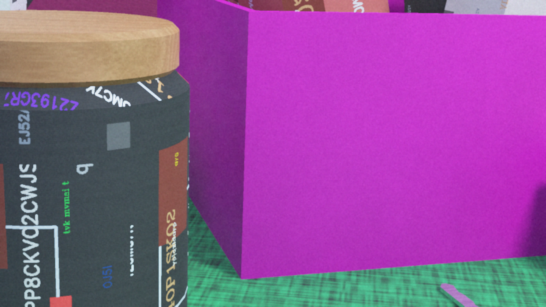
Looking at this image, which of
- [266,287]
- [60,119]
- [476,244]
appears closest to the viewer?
[60,119]

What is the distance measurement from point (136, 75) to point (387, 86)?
0.526 ft

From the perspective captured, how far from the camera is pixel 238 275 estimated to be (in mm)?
375

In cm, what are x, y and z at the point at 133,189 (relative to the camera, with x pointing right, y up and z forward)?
(-4.1, -1.0, 23.8)

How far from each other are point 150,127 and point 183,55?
25.9 centimetres

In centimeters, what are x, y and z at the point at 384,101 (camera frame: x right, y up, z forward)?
(5.0, 2.3, 36.9)

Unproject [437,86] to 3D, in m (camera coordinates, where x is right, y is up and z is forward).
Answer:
(0.075, 0.031, 0.374)

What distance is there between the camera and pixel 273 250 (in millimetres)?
372

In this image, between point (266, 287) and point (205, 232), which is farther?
point (205, 232)

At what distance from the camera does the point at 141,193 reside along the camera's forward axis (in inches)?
9.48

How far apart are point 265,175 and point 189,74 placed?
0.14 m

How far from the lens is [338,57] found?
357mm

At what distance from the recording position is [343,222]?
0.38 meters

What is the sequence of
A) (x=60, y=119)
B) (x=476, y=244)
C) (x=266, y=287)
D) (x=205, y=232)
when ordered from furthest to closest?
(x=205, y=232)
(x=476, y=244)
(x=266, y=287)
(x=60, y=119)

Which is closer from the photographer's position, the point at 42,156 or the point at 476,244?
the point at 42,156

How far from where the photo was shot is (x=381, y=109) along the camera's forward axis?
369 millimetres

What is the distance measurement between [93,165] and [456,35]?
0.20 metres

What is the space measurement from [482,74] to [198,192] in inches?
6.77

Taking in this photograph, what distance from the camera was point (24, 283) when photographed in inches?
9.11

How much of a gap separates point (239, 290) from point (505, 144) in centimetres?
14.6

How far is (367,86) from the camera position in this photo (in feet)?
1.20

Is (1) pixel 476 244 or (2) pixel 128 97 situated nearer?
(2) pixel 128 97

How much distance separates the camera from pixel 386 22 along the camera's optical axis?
0.36 m
